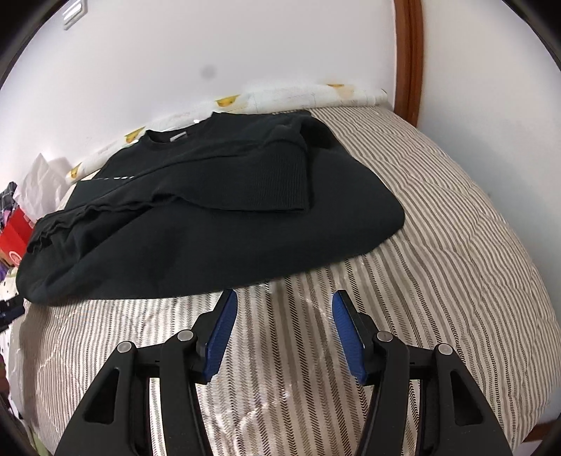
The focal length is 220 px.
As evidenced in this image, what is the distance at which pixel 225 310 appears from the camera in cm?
9.8

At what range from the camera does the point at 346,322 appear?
0.310ft

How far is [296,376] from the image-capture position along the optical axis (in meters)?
0.131

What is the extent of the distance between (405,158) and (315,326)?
289 mm

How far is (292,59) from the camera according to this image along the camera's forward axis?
0.367 metres

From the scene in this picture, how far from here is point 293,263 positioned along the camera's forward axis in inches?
6.61

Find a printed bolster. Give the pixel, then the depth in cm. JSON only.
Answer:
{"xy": [298, 95], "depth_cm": 40.4}

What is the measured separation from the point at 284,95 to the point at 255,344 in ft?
1.551

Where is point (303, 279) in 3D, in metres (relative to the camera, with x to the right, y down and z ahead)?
(0.016, 0.034, 0.179)

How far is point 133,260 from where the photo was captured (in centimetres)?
15.6

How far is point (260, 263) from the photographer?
164 millimetres

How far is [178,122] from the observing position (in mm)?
405

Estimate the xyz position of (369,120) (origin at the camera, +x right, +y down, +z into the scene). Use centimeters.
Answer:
(18.0, -24.8, 38.2)

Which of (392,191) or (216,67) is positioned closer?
(392,191)

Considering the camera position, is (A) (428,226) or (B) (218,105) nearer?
(A) (428,226)

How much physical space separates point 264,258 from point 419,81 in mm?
573

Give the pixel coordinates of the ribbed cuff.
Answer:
(284,182)

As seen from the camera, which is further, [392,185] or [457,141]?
[457,141]

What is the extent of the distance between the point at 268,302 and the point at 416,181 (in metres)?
0.247

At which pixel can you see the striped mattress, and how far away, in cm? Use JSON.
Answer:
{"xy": [438, 281], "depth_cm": 16.2}
